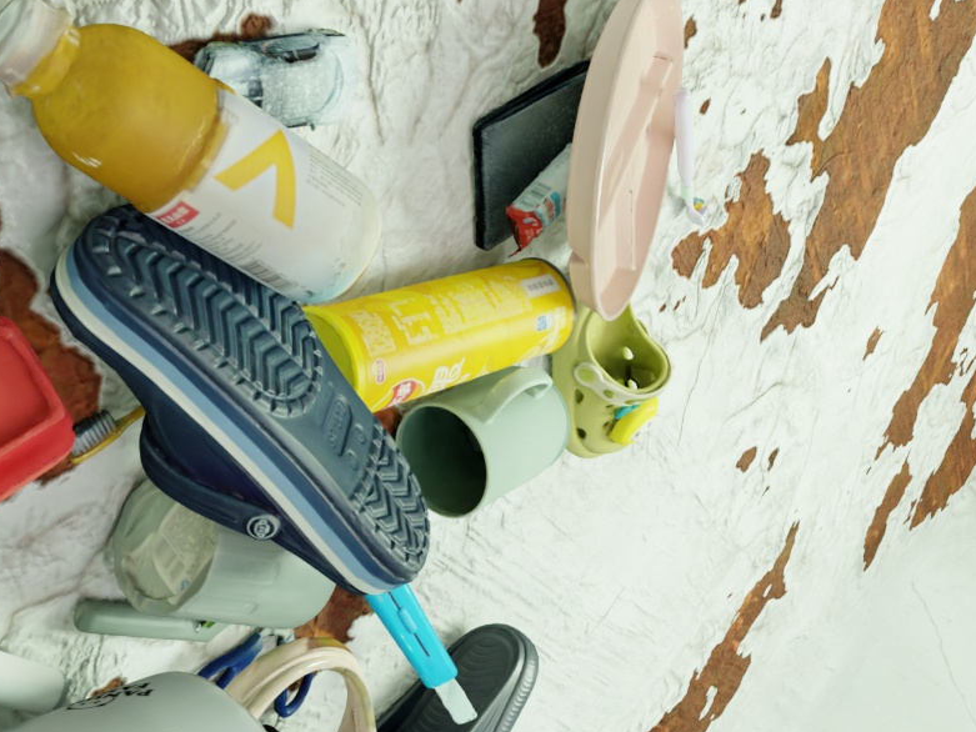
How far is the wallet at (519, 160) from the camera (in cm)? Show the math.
Opposite edges: (589, 59), (474, 238)
Actual size across the line of sight: about 14.3 cm
Apparent size = sqrt((589 - 474)^2 + (238 - 59)^2) = 213 px
Focal length: about 1150 px
Distance from the camera = focal length * actual size / apparent size = 1150 * 14.3 / 213 = 77.2 cm
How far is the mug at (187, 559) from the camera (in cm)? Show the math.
Opposite edges: (119, 510), (321, 610)
Actual size across the line of sight: about 12.8 cm
Apparent size = sqrt((321 - 119)^2 + (610 - 510)^2) = 225 px
Distance from the camera = focal length * actual size / apparent size = 1150 * 12.8 / 225 = 65.4 cm
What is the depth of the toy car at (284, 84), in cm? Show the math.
Opposite edges: (193, 63), (351, 44)
Actual size across the line of sight: about 7.9 cm
Apparent size = sqrt((351 - 193)^2 + (63 - 44)^2) = 159 px
Distance from the camera = focal length * actual size / apparent size = 1150 * 7.9 / 159 = 57.1 cm
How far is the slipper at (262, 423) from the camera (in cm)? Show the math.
Opposite edges: (107, 209), (373, 593)
Actual size across the line of sight: about 23.7 cm
Apparent size = sqrt((373 - 107)^2 + (593 - 209)^2) = 467 px
Distance from the camera = focal length * actual size / apparent size = 1150 * 23.7 / 467 = 58.4 cm
